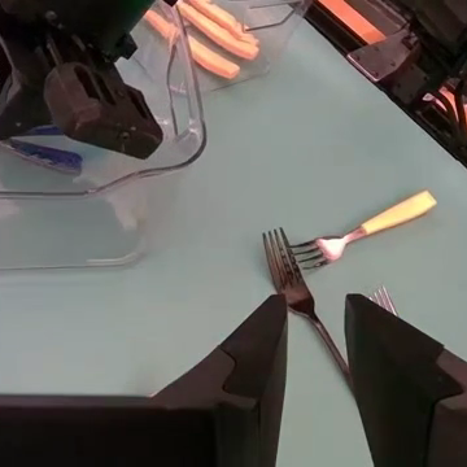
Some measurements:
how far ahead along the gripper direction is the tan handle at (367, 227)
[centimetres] around 26cm
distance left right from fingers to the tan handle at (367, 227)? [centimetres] 7cm right
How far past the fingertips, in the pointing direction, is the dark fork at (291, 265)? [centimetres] around 20cm
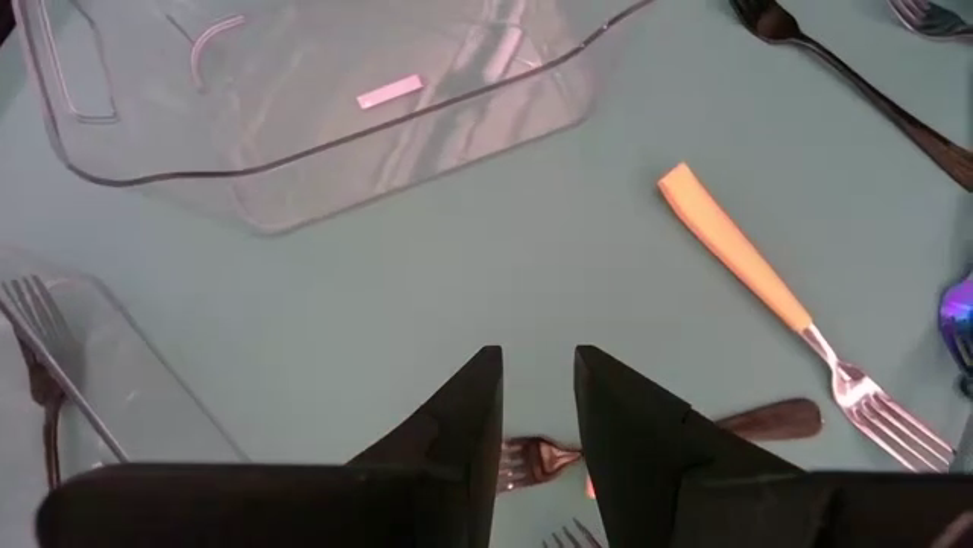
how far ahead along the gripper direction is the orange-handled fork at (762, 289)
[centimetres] around 15cm
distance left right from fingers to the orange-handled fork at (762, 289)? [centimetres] 13cm right
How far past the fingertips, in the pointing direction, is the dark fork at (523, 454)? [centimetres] around 11cm
